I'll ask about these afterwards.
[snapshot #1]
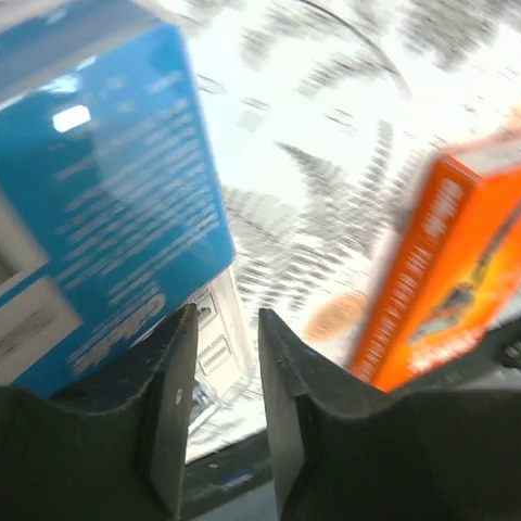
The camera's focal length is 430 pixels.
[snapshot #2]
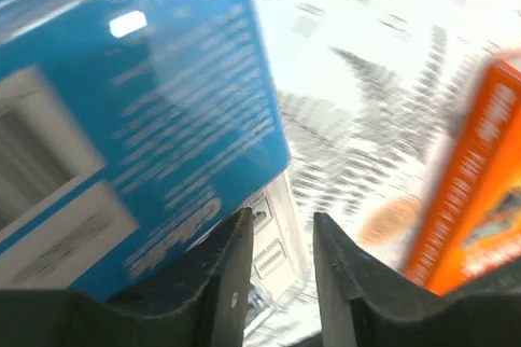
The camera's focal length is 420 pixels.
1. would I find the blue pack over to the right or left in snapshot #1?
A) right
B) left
B
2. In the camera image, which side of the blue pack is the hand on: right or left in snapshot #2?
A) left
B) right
B
